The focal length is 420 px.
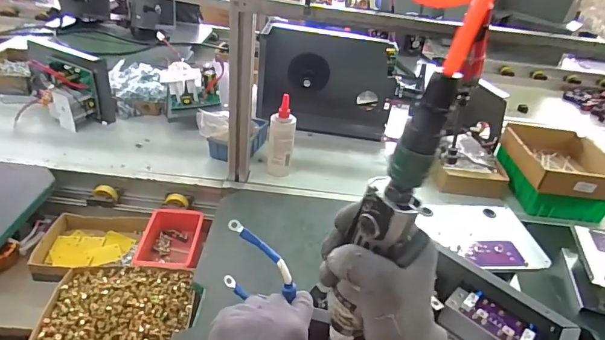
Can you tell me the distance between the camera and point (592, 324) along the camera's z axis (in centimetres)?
64.6

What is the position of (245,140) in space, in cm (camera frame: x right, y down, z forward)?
(-11.3, -5.8, 82.2)

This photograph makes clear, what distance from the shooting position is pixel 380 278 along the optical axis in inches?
10.95

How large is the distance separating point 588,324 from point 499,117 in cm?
50.4

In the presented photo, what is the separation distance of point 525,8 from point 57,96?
1.831 m

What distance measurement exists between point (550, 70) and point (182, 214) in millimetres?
1637

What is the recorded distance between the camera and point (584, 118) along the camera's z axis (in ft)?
5.075

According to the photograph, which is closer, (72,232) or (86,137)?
(72,232)

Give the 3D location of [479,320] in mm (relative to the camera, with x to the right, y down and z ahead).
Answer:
(202, 172, 474)

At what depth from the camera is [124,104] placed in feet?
3.428

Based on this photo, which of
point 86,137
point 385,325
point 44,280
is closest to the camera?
point 385,325

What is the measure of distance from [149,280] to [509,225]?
608 millimetres

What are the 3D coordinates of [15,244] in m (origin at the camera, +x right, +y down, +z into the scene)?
(-0.506, 0.131, 0.732)

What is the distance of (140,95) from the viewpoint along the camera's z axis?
105.4cm

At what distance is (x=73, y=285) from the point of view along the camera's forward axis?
2.144ft

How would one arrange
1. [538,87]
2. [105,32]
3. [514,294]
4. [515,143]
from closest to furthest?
1. [514,294]
2. [515,143]
3. [105,32]
4. [538,87]

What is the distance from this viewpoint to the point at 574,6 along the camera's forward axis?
5.734ft

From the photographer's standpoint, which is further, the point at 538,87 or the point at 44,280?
the point at 538,87

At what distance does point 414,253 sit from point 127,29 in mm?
1630

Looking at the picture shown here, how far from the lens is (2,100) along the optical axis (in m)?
1.051

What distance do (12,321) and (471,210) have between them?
80.2 cm

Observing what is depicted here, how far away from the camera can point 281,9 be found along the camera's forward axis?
67.2cm

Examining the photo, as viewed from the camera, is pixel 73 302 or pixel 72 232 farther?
pixel 72 232
